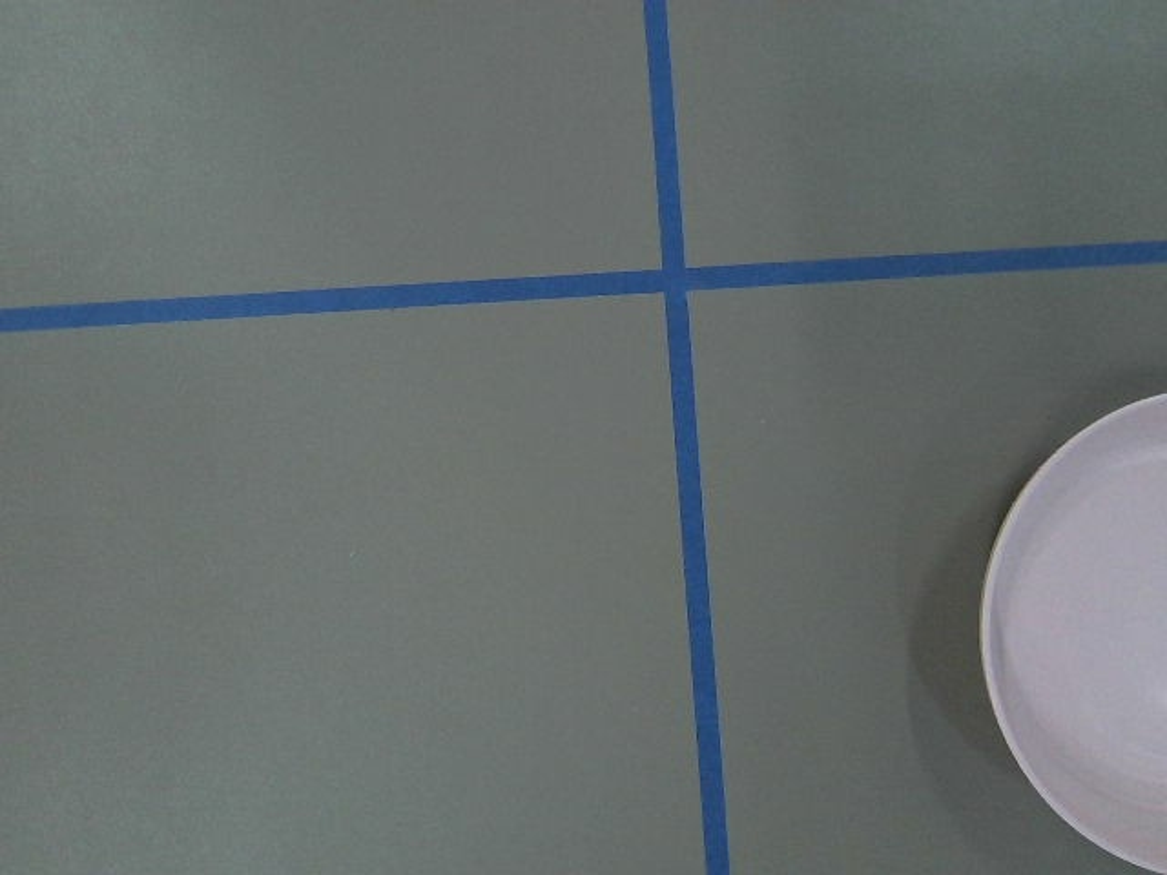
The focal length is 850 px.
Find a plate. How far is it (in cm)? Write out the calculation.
Position in the image: (1076, 582)
Opposite edges: (1074, 438), (1074, 824)
Size in pixels = 824 - 438 = 386 px
Physical size ≈ 15.8 cm
Distance = focal length × physical size / size in pixels = 850 × 15.8 / 386 = 34.8 cm
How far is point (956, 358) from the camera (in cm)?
37.3
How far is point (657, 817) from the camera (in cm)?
36.4
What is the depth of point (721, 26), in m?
0.377
